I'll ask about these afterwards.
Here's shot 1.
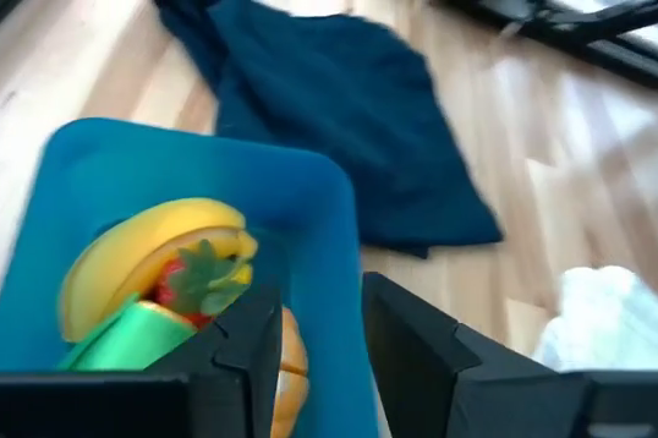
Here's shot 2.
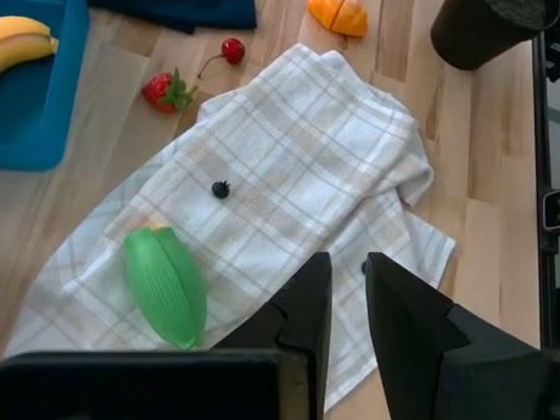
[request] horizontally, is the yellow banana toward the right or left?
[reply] left
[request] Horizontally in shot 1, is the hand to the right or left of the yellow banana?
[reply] right
